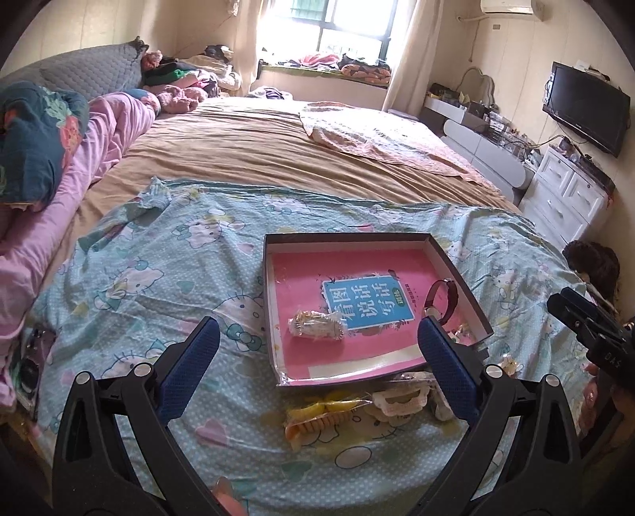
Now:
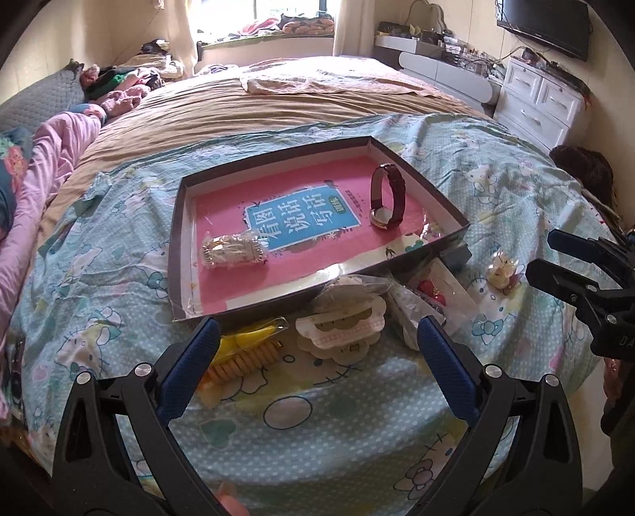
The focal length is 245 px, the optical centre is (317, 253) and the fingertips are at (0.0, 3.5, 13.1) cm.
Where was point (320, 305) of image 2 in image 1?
[392, 387]
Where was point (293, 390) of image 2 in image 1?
[359, 442]
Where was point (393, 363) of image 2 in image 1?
[426, 428]
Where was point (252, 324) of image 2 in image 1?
[336, 393]
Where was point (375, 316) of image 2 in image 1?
[422, 396]
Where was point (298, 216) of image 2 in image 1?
[368, 302]
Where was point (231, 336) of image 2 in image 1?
[323, 403]
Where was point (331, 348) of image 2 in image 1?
[393, 416]
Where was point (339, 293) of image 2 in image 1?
[407, 382]
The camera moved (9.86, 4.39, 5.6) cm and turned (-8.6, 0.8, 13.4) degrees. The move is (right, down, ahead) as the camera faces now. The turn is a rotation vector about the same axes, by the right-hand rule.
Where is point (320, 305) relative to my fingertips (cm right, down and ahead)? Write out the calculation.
Same point in image 1: (392, 387)
Lens distortion: too large to triangulate
Depth by eye: about 18.0 cm
Right of the camera = (x - centre x) * depth / focal length = (320 - 317) * 18.0 / 245 = 0.2 cm
Down from the camera = (y - centre y) * depth / focal length = (305 - 253) * 18.0 / 245 = 3.8 cm
From the fingertips = (right, down, depth) - fingertips = (0.2, 3.8, 18.0) - (0.0, 3.5, 13.1) = (0.2, 0.3, 4.9) cm
Between the fingers? no
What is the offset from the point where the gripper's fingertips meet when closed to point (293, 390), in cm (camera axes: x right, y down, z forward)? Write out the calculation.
Same point in image 1: (359, 442)
Lens distortion: too large to triangulate
Depth by eye: about 16.5 cm
Right of the camera: about -1.8 cm
Down from the camera: about 10.5 cm
From the fingertips = (right, down, depth) - fingertips = (-1.8, 10.5, 16.5) - (0.0, 3.5, 13.1) = (-1.8, 7.0, 3.4) cm
Between the fingers? no
